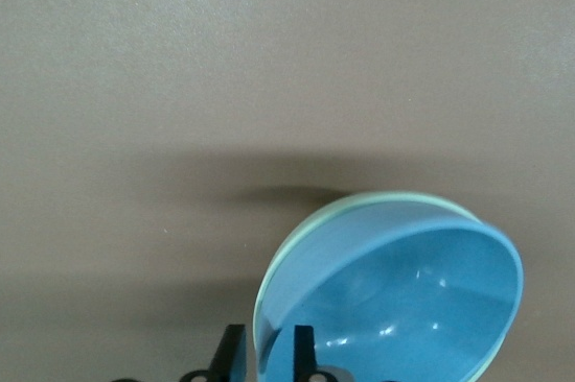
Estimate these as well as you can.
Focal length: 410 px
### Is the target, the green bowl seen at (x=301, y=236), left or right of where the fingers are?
Right.

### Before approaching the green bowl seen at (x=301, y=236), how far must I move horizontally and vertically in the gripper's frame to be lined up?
Right: 13 mm, up: 41 mm.

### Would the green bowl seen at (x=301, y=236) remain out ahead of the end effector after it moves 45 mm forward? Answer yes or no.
No.

